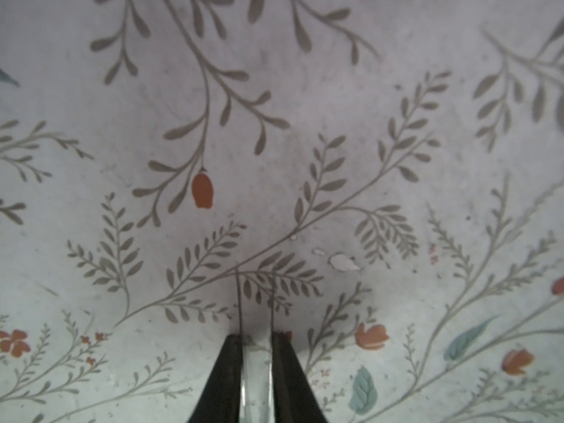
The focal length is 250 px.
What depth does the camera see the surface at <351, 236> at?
0.086 meters
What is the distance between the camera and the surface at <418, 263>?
0.090 meters
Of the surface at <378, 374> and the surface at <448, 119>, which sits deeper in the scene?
The surface at <378, 374>
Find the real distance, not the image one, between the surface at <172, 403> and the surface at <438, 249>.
0.121 meters
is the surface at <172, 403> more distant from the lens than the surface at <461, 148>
Yes
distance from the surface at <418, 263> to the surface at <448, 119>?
0.044 meters
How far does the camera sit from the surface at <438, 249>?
0.089 meters
